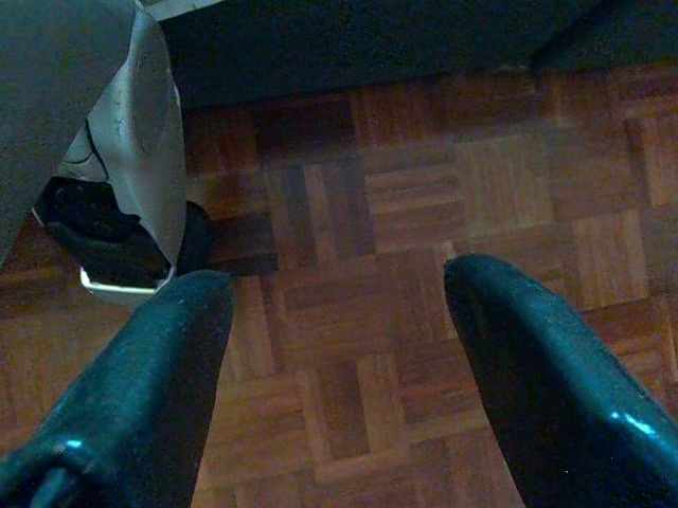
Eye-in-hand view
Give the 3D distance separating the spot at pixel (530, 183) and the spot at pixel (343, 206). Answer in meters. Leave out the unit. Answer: 0.265
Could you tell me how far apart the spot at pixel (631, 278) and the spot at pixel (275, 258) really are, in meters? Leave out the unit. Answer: 0.510
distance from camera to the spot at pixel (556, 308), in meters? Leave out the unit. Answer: 0.067
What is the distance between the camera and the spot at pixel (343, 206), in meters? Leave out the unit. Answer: 0.561
